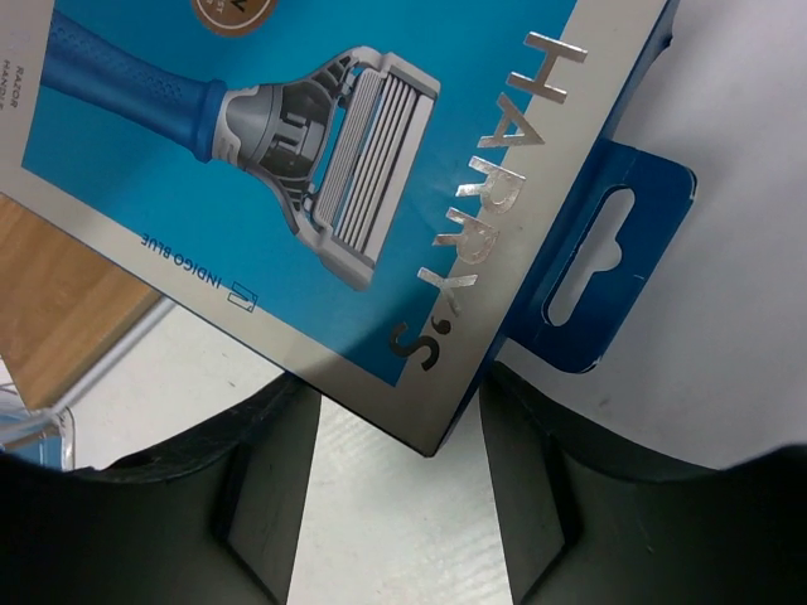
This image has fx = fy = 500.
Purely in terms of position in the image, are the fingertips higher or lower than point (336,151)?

Lower

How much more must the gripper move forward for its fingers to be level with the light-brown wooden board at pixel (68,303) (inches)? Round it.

Approximately 2 in

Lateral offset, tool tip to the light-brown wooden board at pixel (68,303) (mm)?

Left by 131 mm

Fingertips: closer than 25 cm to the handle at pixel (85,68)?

Yes

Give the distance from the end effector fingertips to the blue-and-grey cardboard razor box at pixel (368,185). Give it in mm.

Approximately 60 mm

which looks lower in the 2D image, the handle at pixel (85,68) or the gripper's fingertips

The gripper's fingertips

